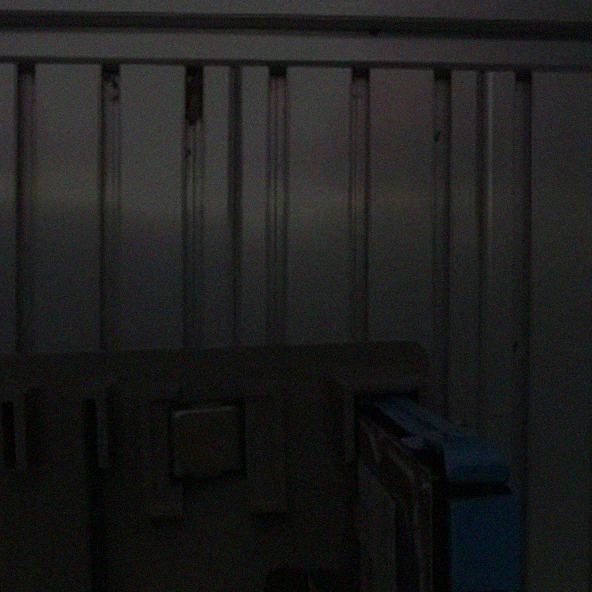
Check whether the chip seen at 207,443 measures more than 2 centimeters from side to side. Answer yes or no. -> yes
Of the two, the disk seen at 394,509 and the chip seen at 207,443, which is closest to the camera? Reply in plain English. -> That would be the disk.
